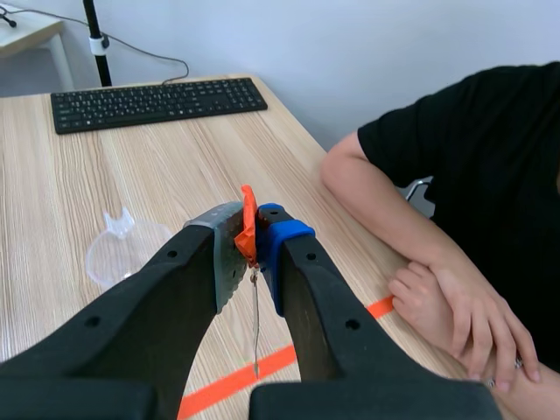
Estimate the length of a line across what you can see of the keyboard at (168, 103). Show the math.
Physical span ≈ 41.2 cm
Edge pixels: (53, 114), (261, 96)
Span in the image = √((261 − 53)² + (114 − 96)²) = 209 px
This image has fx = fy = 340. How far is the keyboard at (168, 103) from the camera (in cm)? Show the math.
Depth = focal length × physical span ÷ span in the image = 340 × 41.2 ÷ 209 = 67.0 cm
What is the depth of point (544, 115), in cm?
42.6
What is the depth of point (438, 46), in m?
0.72
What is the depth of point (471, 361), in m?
0.41
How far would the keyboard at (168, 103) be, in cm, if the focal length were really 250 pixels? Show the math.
Depth = focal length × physical span ÷ span in the image = 250 × 41.2 ÷ 209 = 49.3 cm
